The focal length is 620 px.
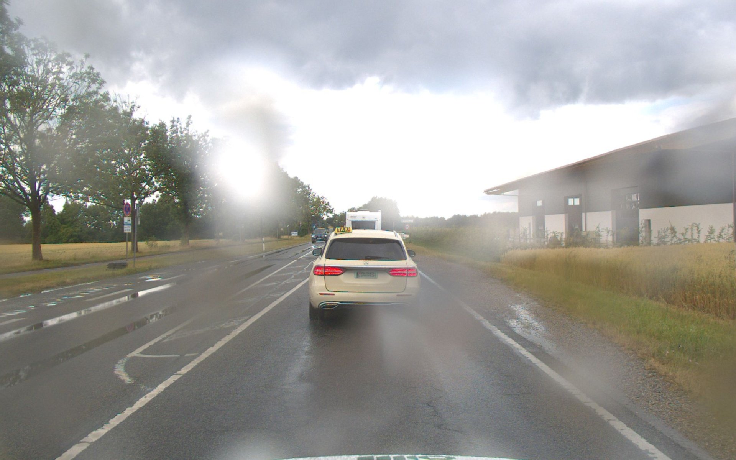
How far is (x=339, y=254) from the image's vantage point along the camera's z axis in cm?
943

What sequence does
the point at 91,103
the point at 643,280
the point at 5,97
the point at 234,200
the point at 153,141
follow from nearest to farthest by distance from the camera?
the point at 643,280
the point at 5,97
the point at 91,103
the point at 153,141
the point at 234,200

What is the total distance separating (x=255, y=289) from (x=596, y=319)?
8.61 m

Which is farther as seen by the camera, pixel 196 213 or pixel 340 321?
pixel 196 213

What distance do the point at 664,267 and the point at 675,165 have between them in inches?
1437

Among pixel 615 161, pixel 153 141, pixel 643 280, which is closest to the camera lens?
pixel 643 280

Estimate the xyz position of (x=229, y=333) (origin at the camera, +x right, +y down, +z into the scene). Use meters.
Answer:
(-2.09, 1.48, 8.95)

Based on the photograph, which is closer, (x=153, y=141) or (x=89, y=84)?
(x=89, y=84)

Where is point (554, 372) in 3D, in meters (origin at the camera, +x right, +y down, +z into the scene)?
(1.94, 1.50, 6.65)

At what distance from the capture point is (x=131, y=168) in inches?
1747

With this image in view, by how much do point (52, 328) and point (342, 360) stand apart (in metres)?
4.89

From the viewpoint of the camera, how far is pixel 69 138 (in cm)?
3125

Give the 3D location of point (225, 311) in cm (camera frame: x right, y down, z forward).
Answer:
(-277, 151, 1155)

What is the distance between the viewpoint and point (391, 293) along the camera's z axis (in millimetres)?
9306

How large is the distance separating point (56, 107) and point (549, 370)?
31.4 meters

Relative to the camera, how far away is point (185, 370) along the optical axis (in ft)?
21.8

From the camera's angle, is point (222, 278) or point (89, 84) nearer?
point (222, 278)

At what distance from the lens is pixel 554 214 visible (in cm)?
7792

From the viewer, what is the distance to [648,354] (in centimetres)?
736

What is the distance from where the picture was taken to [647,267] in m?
16.4

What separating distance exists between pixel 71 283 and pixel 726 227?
39257mm

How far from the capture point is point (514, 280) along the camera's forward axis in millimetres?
18934

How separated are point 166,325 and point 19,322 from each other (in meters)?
3.21
